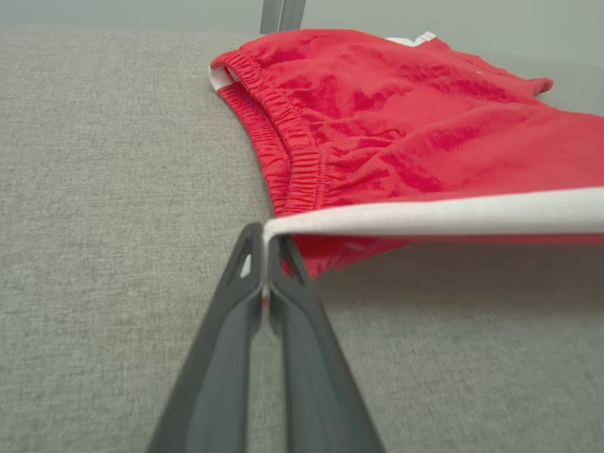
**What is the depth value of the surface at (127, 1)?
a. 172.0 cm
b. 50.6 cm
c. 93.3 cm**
b

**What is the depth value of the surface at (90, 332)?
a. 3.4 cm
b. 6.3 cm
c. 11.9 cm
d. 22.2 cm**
c

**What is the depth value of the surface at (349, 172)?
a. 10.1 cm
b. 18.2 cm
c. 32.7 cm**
b

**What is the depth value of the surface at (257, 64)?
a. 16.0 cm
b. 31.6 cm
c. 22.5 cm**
c

